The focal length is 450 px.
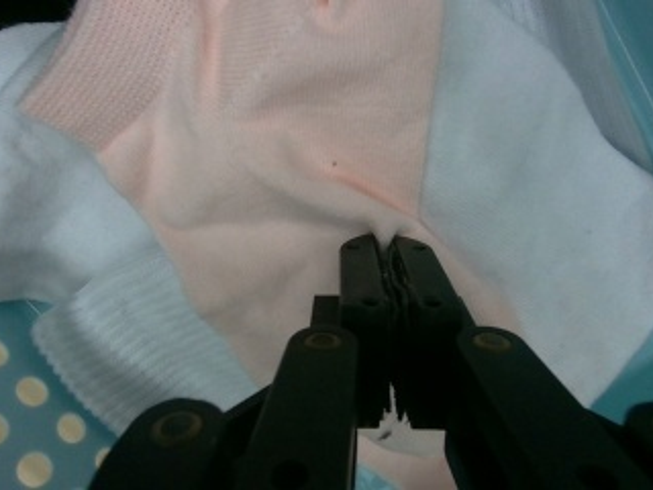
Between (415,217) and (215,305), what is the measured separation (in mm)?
56

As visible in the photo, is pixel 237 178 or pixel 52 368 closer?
pixel 237 178

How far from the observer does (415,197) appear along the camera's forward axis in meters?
0.09

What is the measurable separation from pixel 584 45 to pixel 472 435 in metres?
0.11

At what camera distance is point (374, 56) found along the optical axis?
0.287 ft

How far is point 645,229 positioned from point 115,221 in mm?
146

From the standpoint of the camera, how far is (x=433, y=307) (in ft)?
0.24

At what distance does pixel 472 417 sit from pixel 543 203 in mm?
68

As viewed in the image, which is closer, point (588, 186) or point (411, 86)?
point (411, 86)

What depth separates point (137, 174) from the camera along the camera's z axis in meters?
0.11

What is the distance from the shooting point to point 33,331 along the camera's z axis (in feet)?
0.44

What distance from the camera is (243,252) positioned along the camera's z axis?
108 millimetres

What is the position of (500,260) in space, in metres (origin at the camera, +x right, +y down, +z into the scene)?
(0.042, 0.004, 0.104)

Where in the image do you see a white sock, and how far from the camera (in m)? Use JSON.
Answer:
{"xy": [545, 192], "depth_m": 0.110}

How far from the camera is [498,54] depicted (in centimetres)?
9.8

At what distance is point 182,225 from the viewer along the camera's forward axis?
10.9 cm

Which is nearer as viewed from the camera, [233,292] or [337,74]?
[337,74]

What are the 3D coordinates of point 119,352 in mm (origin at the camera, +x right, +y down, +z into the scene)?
(-59, 31, 130)
